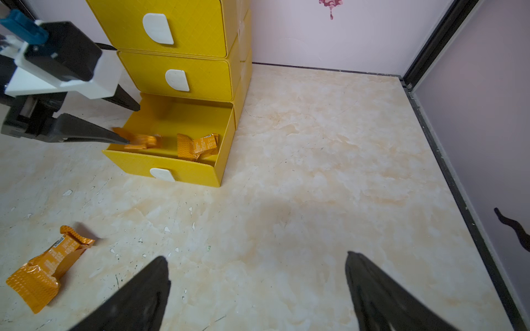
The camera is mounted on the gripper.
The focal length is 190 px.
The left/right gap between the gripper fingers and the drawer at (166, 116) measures two hundred thirteen millimetres left.
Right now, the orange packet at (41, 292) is three hundred twenty-six millimetres from the gripper tips.
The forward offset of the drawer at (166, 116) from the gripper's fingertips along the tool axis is three hundred fifty-four millimetres.
